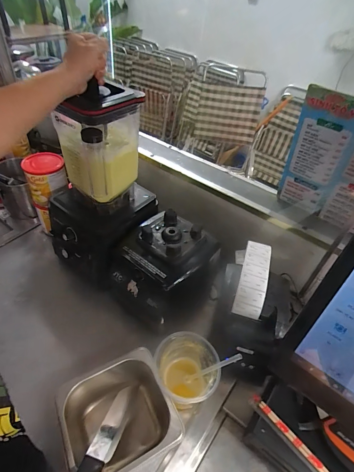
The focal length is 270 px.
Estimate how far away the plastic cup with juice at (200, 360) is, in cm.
51.2
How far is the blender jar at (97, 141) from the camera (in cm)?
56.1
